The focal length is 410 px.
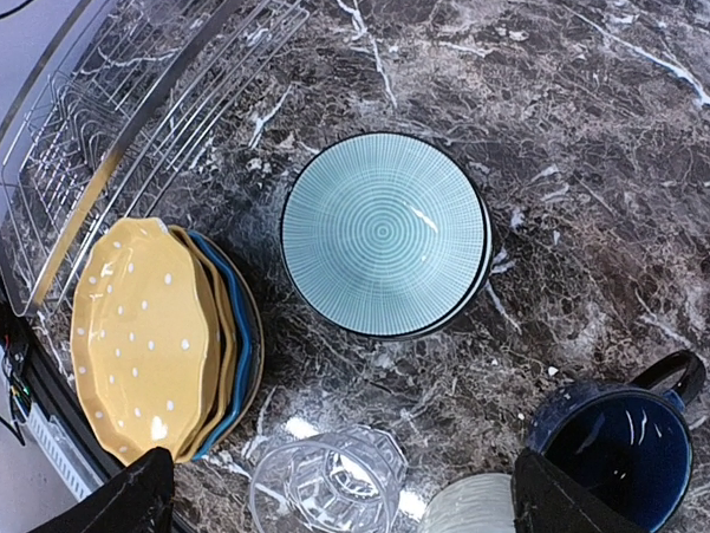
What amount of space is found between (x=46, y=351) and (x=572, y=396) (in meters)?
0.57

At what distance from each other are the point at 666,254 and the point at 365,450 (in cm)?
25.9

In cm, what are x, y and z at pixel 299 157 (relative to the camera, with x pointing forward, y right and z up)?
(33.2, -4.6, 9.2)

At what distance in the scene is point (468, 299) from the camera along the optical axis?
0.21 m

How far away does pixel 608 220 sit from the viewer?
0.807 feet

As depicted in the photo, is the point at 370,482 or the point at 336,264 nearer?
the point at 336,264

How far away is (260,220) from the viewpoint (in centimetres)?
33.4

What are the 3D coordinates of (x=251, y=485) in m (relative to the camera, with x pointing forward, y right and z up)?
(0.294, -0.085, -0.181)

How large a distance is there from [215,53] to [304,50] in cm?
11.8

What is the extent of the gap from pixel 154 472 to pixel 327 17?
403 millimetres

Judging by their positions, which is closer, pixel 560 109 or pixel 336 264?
pixel 336 264

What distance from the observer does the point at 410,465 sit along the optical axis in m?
0.26

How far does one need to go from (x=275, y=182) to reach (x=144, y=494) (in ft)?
0.95

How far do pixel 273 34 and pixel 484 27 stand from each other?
212mm

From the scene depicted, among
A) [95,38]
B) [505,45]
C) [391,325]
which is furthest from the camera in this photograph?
[95,38]

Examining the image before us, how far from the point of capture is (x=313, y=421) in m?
0.29

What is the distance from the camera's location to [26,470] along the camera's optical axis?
1.334ft

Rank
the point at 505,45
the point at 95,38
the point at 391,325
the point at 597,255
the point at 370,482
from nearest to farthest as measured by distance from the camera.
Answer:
1. the point at 391,325
2. the point at 597,255
3. the point at 370,482
4. the point at 505,45
5. the point at 95,38

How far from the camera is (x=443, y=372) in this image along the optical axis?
0.27 metres

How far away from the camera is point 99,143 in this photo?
17.23 inches

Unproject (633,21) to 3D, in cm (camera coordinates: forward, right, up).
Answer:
(25.4, 24.7, 21.6)

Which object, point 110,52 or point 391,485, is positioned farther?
point 110,52

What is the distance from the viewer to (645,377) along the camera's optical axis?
0.20 meters
